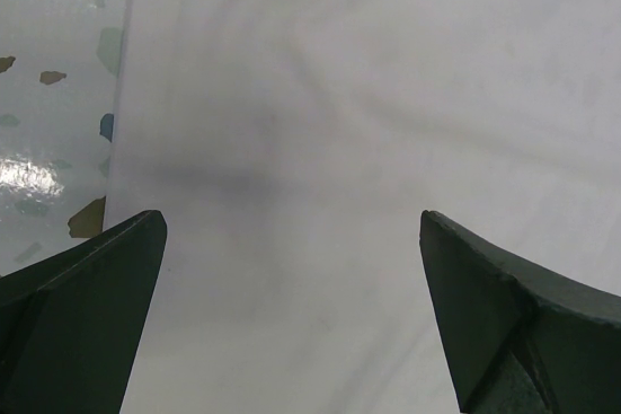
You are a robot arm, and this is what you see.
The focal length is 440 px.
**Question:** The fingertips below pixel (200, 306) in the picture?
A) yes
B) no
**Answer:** B

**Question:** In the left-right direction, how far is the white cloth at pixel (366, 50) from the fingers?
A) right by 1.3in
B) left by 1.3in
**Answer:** A

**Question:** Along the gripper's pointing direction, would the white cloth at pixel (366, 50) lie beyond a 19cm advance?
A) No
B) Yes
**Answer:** A

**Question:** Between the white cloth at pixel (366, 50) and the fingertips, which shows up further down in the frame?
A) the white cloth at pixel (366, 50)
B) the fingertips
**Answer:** B

